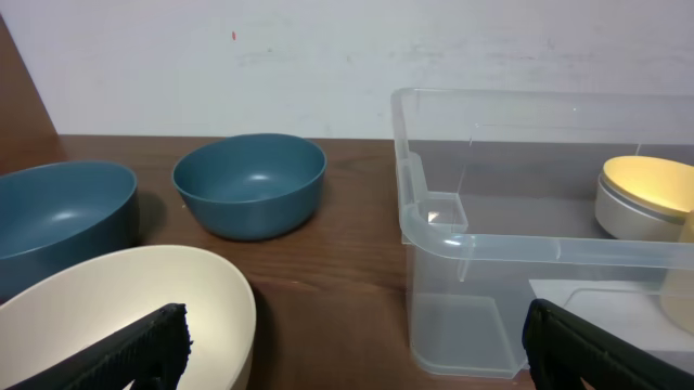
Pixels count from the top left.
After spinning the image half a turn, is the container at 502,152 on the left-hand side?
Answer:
yes
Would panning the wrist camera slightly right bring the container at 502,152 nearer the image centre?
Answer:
yes
